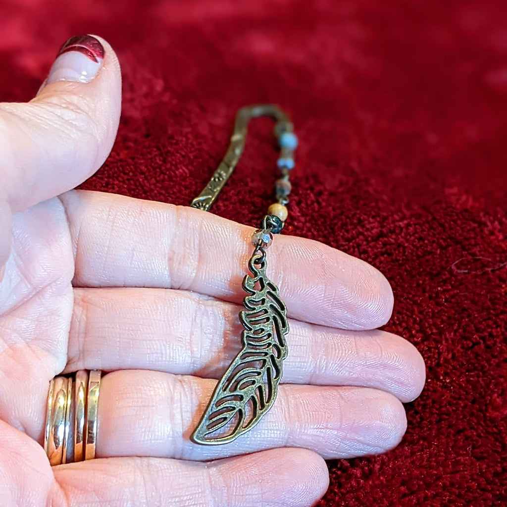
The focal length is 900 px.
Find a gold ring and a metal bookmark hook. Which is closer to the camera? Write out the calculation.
Gold ring: pixel (73, 414), depth: about 19.4 cm
Metal bookmark hook: pixel (238, 148), depth: about 25.5 cm
Depths: 19.4 < 25.5
Closer to the camera: gold ring
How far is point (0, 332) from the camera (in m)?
0.197
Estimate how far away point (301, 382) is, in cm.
21.0
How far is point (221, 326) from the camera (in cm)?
20.9
